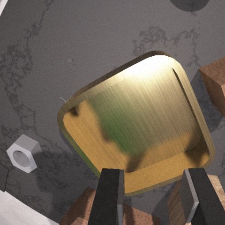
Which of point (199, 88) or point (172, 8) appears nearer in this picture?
point (172, 8)

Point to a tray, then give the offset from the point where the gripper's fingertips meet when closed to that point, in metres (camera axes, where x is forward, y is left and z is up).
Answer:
[139,123], offset (0.083, -0.004, 0.027)

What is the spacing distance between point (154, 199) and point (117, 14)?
0.22 metres

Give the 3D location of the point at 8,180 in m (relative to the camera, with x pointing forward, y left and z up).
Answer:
(0.257, 0.169, -0.106)

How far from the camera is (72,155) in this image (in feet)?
0.69

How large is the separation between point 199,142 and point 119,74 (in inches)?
4.41

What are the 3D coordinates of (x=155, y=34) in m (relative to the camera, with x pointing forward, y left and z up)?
(0.145, -0.035, 0.065)

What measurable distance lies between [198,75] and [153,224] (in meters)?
0.21

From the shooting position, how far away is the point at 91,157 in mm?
169

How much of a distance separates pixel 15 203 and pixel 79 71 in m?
0.28

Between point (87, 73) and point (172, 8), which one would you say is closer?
point (172, 8)

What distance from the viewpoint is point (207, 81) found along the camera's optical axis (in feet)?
0.45

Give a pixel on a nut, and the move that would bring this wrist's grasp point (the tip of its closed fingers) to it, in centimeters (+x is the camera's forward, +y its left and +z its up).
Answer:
(29, 150), offset (9.8, 11.5, -0.4)

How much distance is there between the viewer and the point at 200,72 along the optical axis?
0.15 meters

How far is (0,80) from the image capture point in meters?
0.18

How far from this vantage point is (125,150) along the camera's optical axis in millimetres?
194

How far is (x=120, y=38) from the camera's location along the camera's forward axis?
0.493ft

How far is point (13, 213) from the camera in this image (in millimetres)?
308
